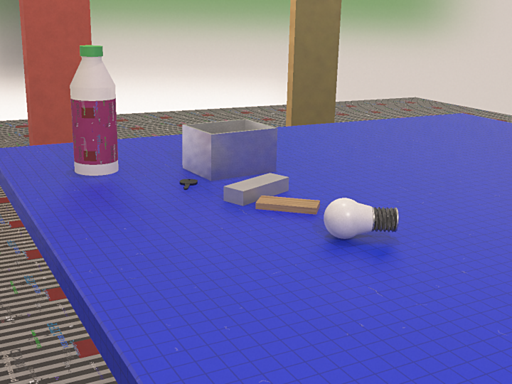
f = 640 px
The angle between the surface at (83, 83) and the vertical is 26°.
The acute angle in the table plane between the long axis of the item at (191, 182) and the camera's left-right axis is 88°.
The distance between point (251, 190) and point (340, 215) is 15.8 cm.
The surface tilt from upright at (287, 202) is 89°.
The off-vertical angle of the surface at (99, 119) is 0°.
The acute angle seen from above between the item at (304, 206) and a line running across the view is 13°.
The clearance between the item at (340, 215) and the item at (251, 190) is 12.5 cm.
